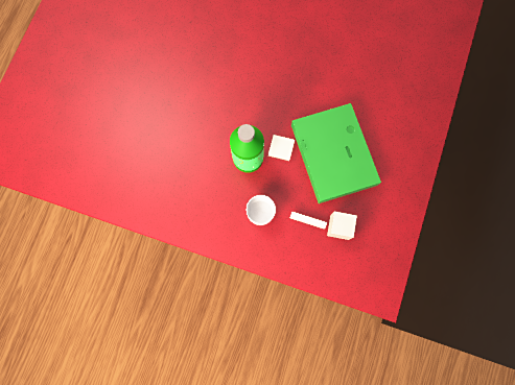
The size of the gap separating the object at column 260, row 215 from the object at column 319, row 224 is 3.5cm.
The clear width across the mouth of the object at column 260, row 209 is 5.7cm.
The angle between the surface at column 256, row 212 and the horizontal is 0 deg.
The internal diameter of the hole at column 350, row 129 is 1.8cm.
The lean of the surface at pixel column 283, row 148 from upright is 90 deg.
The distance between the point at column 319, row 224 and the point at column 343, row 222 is 5.2cm.
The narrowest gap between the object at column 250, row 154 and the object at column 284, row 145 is 1.1cm.
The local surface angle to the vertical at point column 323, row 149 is 90 deg.
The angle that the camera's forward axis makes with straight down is 13 deg.
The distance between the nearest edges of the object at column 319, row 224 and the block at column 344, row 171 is 3.7cm.
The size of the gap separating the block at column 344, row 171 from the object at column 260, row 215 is 9.5cm.
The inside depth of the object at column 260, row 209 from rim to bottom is 3.7cm.
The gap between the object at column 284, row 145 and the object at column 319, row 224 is 11.6cm.
